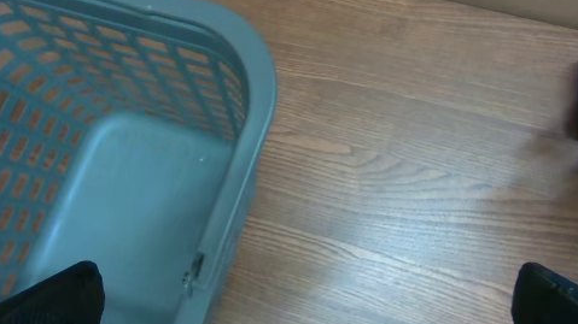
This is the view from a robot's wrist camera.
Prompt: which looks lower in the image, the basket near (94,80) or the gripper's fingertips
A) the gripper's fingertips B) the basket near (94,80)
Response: A

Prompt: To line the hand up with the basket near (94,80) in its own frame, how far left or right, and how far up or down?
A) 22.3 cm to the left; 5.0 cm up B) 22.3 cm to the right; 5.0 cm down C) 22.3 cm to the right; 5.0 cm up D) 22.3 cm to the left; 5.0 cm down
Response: D

